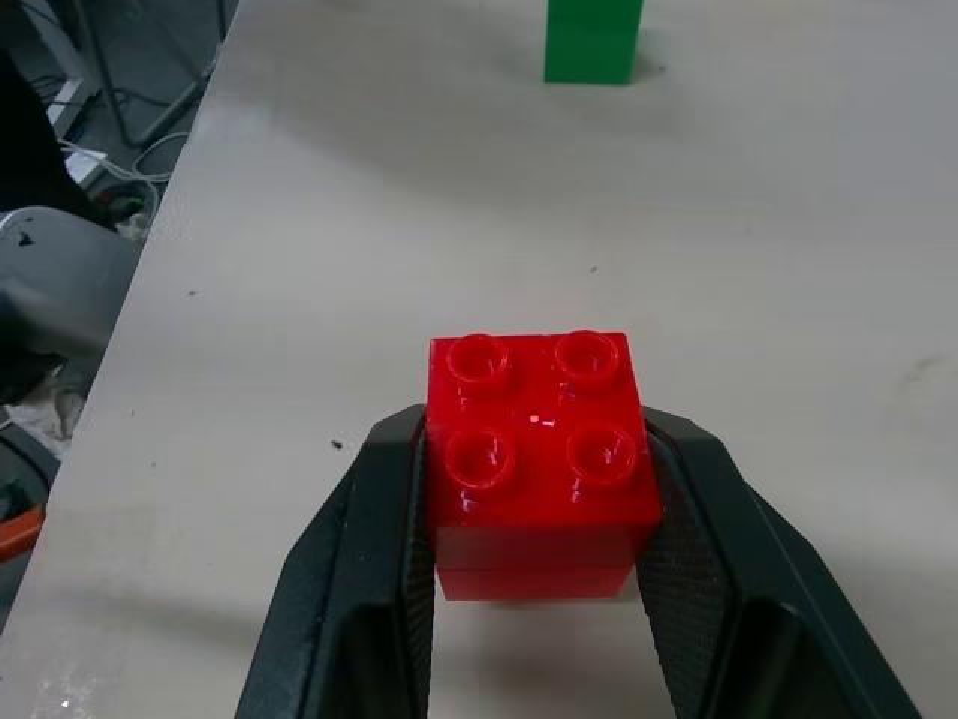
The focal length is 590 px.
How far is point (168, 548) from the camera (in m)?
0.126
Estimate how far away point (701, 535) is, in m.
0.065
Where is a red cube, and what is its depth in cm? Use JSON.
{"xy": [544, 460], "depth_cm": 7.9}
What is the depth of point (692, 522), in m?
0.067
